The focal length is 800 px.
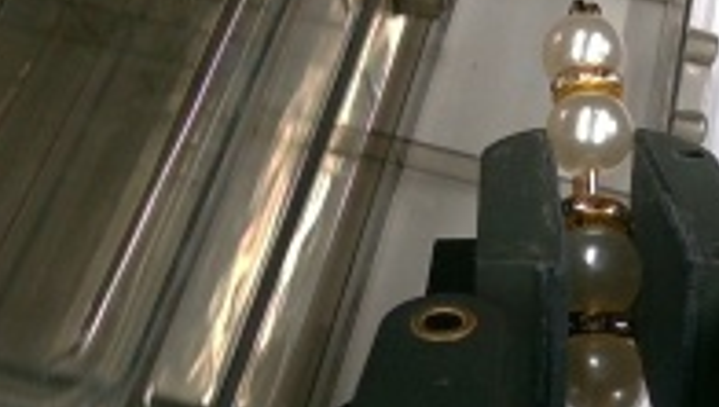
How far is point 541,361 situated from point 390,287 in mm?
131

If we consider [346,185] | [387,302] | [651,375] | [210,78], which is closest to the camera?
[651,375]

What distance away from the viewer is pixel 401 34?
0.182 metres

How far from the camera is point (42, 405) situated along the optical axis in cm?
10.3

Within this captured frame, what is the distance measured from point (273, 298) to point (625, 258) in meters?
0.071

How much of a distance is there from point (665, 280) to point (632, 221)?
1.6 cm

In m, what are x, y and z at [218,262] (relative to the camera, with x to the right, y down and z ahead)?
(-0.019, 0.008, 0.118)

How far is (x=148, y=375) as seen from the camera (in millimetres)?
105

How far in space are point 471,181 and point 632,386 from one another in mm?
126

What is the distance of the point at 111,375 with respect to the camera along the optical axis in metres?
0.102

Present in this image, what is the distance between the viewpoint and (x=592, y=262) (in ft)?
0.293

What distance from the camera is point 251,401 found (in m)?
0.146

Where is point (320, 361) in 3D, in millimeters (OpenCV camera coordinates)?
(-8, 38, 201)

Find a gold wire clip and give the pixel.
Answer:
(588,126)

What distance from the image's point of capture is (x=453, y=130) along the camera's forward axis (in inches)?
8.50

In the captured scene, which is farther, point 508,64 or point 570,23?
point 508,64

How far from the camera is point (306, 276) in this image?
0.516 ft

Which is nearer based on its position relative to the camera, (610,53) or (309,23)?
(610,53)
